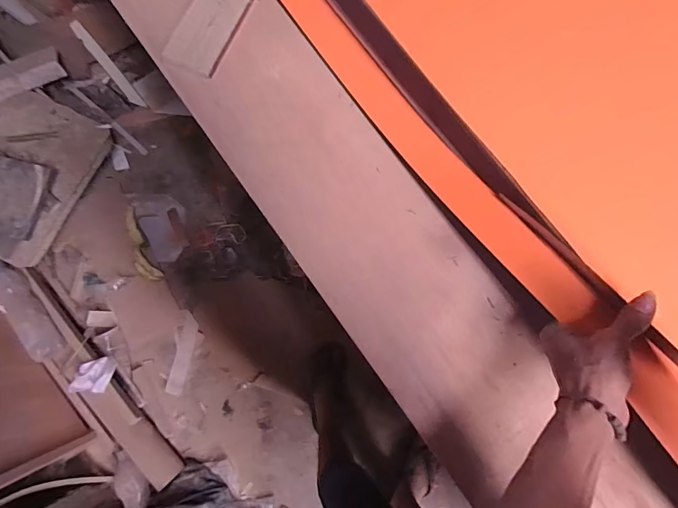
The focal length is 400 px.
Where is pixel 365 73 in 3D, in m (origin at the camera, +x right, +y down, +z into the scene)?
(0.037, -0.249, 0.553)

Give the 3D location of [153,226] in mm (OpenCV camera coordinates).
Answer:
(-626, -94, 1347)

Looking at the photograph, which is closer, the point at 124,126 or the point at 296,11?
the point at 296,11

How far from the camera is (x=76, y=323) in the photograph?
1.249 m

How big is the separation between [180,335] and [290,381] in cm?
38.8

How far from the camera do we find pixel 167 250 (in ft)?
4.408

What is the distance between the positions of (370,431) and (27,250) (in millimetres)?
1156

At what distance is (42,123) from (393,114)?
1183mm

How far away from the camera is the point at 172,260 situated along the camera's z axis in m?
1.339

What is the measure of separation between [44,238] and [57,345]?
1.036ft

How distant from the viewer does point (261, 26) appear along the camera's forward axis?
0.573m

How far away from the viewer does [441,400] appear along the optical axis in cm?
47.9

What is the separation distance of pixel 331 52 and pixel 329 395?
102.6 centimetres

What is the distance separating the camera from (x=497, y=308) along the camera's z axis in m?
0.499

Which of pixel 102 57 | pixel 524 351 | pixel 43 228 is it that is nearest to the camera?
pixel 524 351

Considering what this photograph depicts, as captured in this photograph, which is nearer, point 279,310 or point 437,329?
point 437,329

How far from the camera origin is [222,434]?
1.259 m

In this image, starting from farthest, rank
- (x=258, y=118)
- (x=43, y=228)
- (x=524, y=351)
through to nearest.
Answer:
(x=43, y=228), (x=258, y=118), (x=524, y=351)

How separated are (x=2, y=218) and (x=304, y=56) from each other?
109.2 cm

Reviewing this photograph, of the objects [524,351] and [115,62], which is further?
[115,62]

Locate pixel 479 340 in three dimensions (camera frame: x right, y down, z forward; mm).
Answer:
(173, 106, 490)

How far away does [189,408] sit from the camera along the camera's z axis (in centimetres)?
125.7

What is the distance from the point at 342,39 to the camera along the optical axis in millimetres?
563
